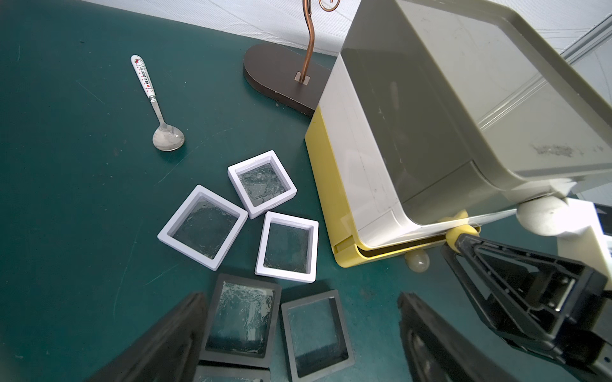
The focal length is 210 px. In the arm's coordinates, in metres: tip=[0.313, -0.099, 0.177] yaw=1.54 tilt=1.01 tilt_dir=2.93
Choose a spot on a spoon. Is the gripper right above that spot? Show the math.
Spoon: at (158, 109)
Going straight down, the gripper lands at: (263, 311)
Error right in the picture ≈ -0.163 m
Error up in the picture ≈ 0.228 m
Picture right, in the arm's axes = (cos(yaw), sin(yaw)) = (cos(1.54), sin(1.54)) = (0.031, 1.000)
Picture up, in the arm's axes = (-sin(yaw), cos(yaw)) = (-1.000, 0.031)
Move = error right × picture right + error up × picture up = -0.163 × (0.031, 1.000) + 0.228 × (-1.000, 0.031) = (-0.233, -0.156) m
Goal = tip + move = (0.313, -0.099) + (-0.233, -0.156) = (0.080, -0.255) m
Length of the move = √((-0.233)² + (-0.156)²) = 0.280 m
Lined up (within 0.02 m)? 0.280 ≥ 0.02, so no
